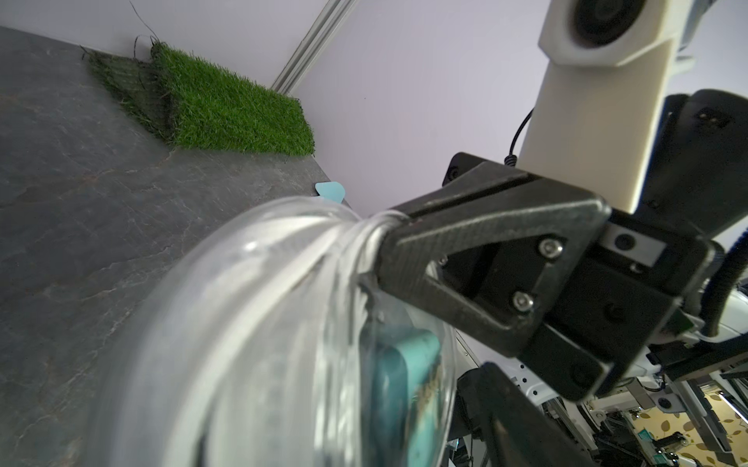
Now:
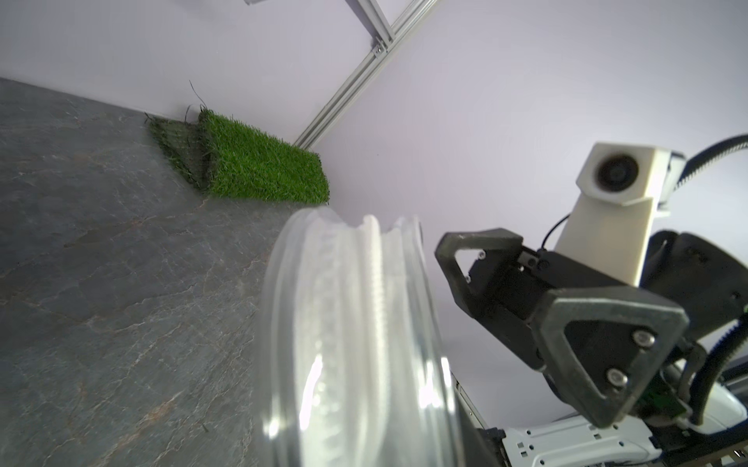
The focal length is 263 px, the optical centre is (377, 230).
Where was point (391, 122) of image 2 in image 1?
[378, 57]
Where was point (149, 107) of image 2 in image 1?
[87, 41]
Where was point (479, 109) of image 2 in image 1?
[477, 37]
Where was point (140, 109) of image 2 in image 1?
[73, 41]
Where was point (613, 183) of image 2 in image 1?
moved
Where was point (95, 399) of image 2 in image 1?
[67, 372]
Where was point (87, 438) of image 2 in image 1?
[65, 413]
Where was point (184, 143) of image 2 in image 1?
[137, 84]
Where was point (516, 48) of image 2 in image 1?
out of view
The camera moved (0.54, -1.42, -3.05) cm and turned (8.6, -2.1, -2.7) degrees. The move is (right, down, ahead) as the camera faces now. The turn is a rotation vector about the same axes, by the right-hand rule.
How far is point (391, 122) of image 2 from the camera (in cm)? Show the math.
Match in image 1: (378, 57)
Lens distortion: small, but non-square pixels can throw off triangulation
Estimated depth ≈ 73.8 cm
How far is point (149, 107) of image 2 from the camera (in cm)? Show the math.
Match in image 1: (87, 41)
Lens distortion: small, but non-square pixels can throw off triangulation
Estimated depth ≈ 45.6 cm
